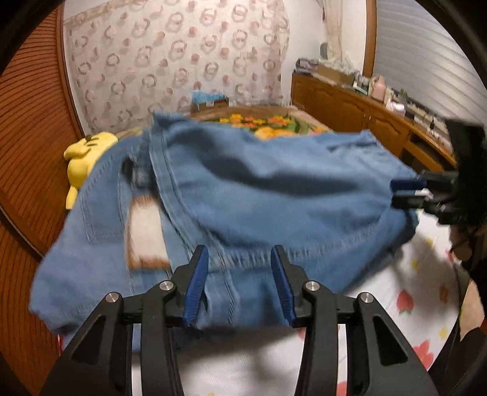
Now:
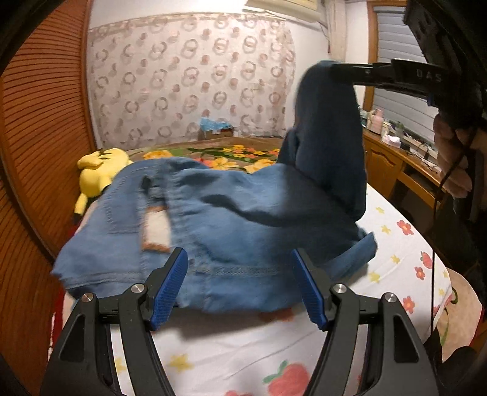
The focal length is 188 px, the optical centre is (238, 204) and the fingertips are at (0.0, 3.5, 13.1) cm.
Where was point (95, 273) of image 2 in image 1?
[77, 306]
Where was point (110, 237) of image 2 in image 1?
[92, 249]
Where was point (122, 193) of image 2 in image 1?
[103, 185]
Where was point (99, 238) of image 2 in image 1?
[78, 252]
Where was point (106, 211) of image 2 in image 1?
[85, 213]
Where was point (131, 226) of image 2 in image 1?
[115, 230]
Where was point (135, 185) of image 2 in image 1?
[116, 171]
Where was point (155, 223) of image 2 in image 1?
[143, 223]
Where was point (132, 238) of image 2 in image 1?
[117, 248]
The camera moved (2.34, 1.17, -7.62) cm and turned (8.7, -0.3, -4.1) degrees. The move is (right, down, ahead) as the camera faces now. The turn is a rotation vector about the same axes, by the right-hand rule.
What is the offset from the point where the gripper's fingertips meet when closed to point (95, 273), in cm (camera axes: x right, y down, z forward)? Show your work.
In image 1: (77, 306)
Lens distortion: too large to triangulate
Depth by eye ≈ 16.7 cm
Right of the camera ≈ -17.3 cm
Down from the camera ≈ 8.3 cm
Offset = (right, down, depth) - fingertips = (-17.3, 8.3, 16.7) - (0.0, 3.5, 13.1) = (-17.3, 4.8, 3.6) cm
Between the fingers? no
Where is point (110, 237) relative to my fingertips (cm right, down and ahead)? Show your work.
In image 1: (92, 249)
Lens distortion: noticeable, but triangulation still works here
Corrected for the turn = (92, 249) rotated by (-8.7, 0.3, 4.1) degrees = (83, 269)
Parallax in y = 269 - 237 = 32 px
Pixels from centre = 269 - 204 = 65 px
Depth = (focal length * move down - pixels from centre * move ahead) / parallax = (188 * 1.17 - 65 * (-7.62)) / 32 = (219.96 - (-495.3)) / 32 = 715.26 / 32 = 22.4 cm
Right of the camera ≈ -18.4 cm
Down from the camera ≈ 4.6 cm
Offset = (right, down, depth) - fingertips = (-18.4, 4.6, 22.4) - (0.0, 3.5, 13.1) = (-18.4, 1.1, 9.3) cm
Between the fingers? no
